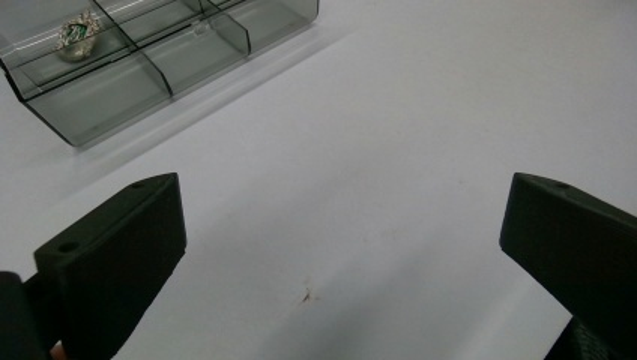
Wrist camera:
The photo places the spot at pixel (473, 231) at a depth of 16.1 centimeters.
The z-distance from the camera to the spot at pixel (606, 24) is 24.9 centimeters.
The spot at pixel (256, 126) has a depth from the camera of 19.6 centimeters.
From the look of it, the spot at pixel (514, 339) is 13.6 centimeters from the camera.
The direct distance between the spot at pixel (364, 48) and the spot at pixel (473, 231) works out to 14.7 centimeters.
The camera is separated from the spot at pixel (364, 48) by 23.3 centimeters.
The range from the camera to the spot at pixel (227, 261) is 15.3 centimeters.
